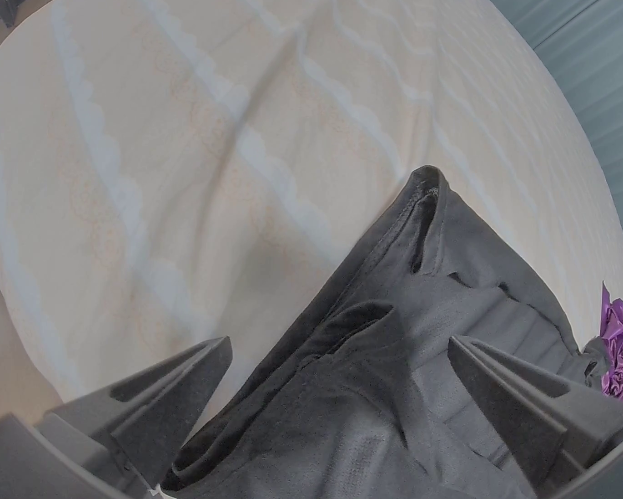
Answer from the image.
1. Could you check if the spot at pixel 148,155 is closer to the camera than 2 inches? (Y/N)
N
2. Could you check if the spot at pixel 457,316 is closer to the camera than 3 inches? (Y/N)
N
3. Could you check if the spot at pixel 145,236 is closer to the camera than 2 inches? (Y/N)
N
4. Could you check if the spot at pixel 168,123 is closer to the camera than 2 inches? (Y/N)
N
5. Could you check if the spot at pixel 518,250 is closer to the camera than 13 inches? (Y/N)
Y
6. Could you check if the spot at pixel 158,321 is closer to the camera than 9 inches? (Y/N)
Y
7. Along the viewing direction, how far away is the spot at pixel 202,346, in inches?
3.3 inches
